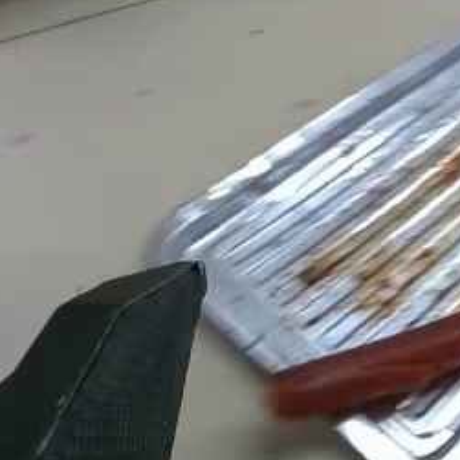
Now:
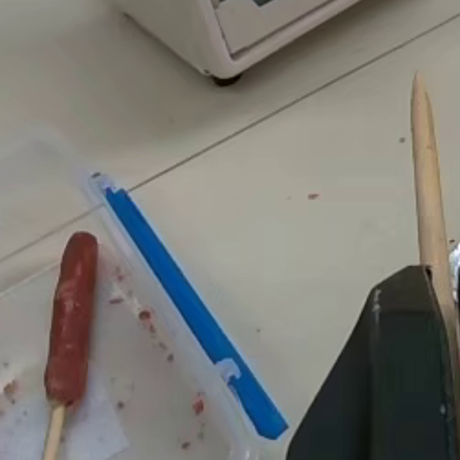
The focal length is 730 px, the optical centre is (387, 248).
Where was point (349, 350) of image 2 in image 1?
on the gripper
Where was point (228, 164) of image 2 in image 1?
out of view
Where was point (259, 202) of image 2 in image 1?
out of view
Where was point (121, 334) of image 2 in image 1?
out of view
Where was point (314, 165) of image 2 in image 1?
[31, 107]
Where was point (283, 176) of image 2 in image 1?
out of view
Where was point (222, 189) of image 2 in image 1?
out of view
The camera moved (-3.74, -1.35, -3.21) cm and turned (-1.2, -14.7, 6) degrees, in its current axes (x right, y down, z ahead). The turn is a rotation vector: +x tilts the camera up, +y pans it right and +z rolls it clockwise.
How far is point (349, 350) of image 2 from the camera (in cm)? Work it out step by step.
Same point in image 1: it moves with the camera, so can't triangulate
Depth: about 7.9 cm
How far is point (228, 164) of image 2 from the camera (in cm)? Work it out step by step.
Same point in image 1: out of view, so can't triangulate
Depth: about 38.4 cm
